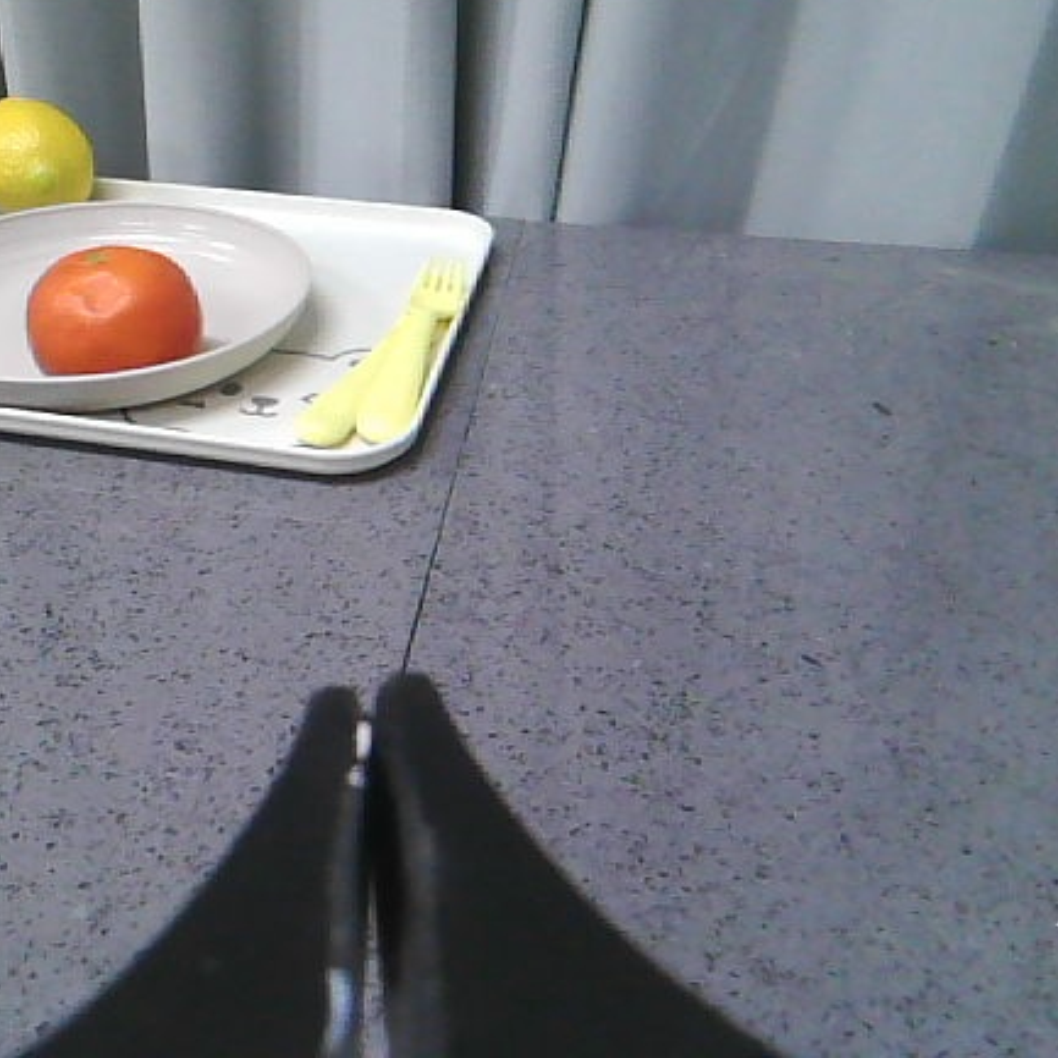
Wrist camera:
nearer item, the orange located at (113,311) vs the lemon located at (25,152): The orange.
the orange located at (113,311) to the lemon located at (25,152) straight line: 8 inches.
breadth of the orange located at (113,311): 3 inches.
